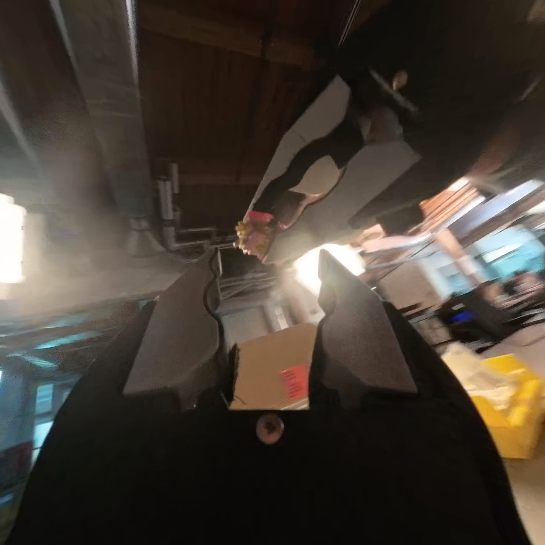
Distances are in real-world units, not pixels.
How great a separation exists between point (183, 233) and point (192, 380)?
10.717 feet

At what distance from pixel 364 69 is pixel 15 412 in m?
6.961

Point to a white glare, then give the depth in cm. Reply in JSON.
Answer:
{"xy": [309, 271], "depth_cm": 105.8}

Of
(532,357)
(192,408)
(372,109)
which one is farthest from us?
(532,357)

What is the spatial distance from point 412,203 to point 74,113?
9.429 ft

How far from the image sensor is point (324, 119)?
0.128 meters

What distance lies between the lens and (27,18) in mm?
1472

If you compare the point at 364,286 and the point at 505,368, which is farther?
the point at 505,368

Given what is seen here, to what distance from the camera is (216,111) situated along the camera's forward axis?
92.49 inches

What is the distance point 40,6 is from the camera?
4.744 feet

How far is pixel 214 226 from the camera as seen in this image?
3.473m

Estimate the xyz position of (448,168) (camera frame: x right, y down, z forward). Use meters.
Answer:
(0.073, -0.043, 0.095)

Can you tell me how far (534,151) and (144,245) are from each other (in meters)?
3.138

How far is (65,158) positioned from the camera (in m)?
2.162

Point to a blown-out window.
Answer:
(10,239)

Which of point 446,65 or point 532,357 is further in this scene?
point 532,357

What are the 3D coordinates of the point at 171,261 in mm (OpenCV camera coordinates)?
(-1356, -146, 3056)

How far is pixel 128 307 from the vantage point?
370.4 cm

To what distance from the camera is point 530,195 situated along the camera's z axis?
15.582ft
